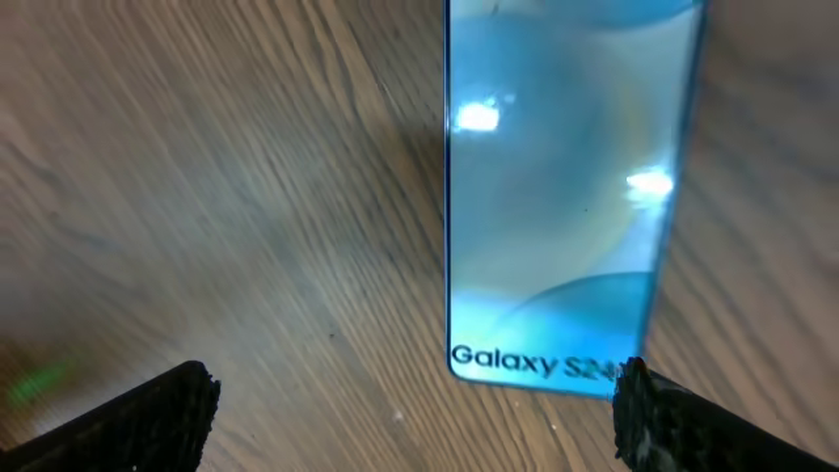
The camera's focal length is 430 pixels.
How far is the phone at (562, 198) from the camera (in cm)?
14.4
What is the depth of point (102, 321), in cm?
23.0
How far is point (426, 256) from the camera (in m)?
0.176
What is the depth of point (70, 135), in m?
0.192
